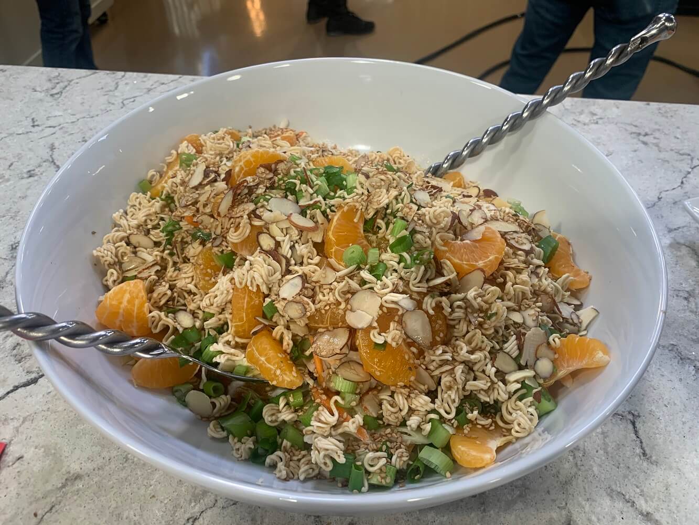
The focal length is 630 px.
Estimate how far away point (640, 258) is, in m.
0.342
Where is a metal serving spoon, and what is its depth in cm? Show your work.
Location: (558, 92)
Opposite edges: (430, 174), (674, 19)
Span in pixels = √((674 − 430)² + (174 − 19)²) = 289 px
True span ≈ 19.5 cm
Depth = focal length × true span / span in pixels = 630 × 19.5 / 289 = 42.5 cm
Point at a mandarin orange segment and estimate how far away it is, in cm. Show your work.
Location: (386, 357)
Opposite edges: (368, 327), (403, 384)
Span in pixels = √((403 − 368)² + (384 − 327)²) = 67 px
True span ≈ 3.4 cm
Depth = focal length × true span / span in pixels = 630 × 3.4 / 67 = 32.0 cm
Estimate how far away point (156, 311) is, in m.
0.347
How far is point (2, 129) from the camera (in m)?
0.518
